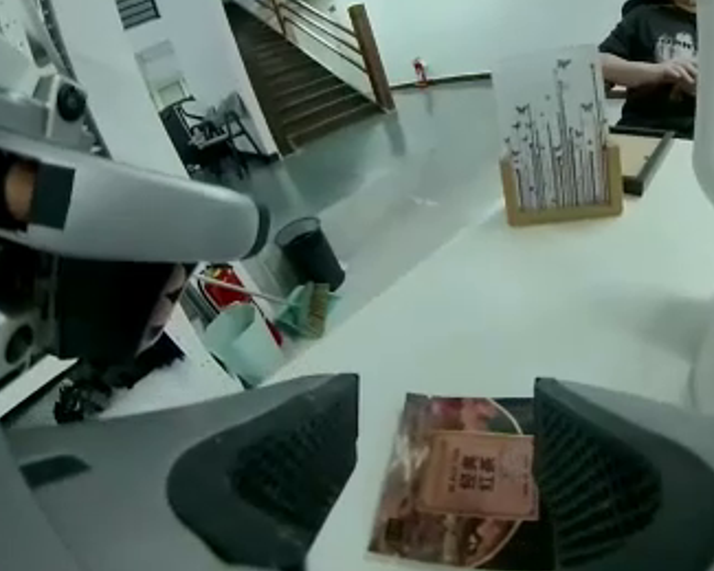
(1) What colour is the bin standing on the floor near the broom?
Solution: Black
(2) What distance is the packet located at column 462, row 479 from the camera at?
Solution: 13.6 cm
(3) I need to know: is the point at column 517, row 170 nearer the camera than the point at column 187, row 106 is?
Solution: yes
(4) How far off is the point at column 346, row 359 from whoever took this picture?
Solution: 23.5 cm
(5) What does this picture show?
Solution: A robot gripper is positioned over a packet on a white table, in a room with a staircase, cleaning tools and a person seated in the background.
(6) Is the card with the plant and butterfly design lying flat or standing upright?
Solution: Standing upright
